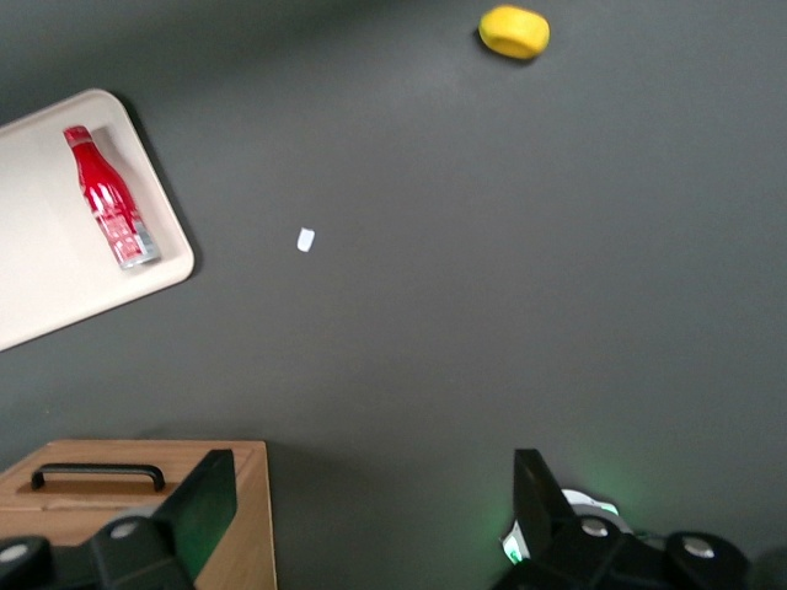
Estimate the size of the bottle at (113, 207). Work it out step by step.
Actual span ≈ 19.1 cm
Edge pixels: (74, 126), (140, 263)
Span in pixels = √((140 - 74)² + (263 - 126)²) = 152 px
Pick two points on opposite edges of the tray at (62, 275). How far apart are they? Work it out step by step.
Actual span ≈ 27.4 cm
Edge pixels: (26, 117), (100, 311)
Span in pixels = √((100 - 26)² + (311 - 117)²) = 208 px
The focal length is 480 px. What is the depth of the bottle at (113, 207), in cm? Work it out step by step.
Distance from the camera = focal length × actual span / span in pixels = 480 × 19.1 / 152 = 60.3 cm
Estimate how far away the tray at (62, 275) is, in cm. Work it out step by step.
Distance from the camera = focal length × actual span / span in pixels = 480 × 27.4 / 208 = 63.2 cm
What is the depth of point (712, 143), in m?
0.63
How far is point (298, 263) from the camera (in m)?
0.67
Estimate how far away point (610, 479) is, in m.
0.75
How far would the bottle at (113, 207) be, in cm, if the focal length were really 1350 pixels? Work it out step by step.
Distance from the camera = focal length × actual span / span in pixels = 1350 × 19.1 / 152 = 169.6 cm
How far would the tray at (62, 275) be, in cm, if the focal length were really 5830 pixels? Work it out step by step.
Distance from the camera = focal length × actual span / span in pixels = 5830 × 27.4 / 208 = 768.0 cm
